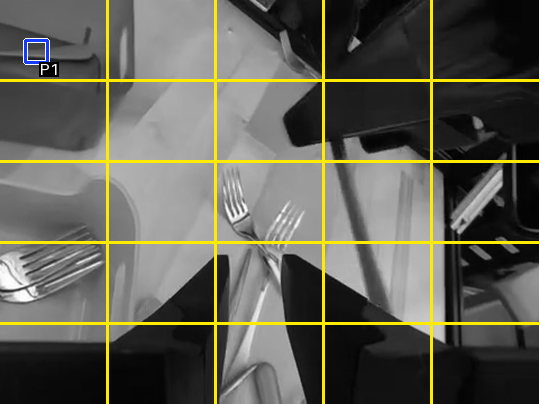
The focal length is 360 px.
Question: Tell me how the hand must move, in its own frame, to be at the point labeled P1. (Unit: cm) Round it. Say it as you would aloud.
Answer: Left seventeen centimetres, up seven centimetres and forward twenty-four centimetres.

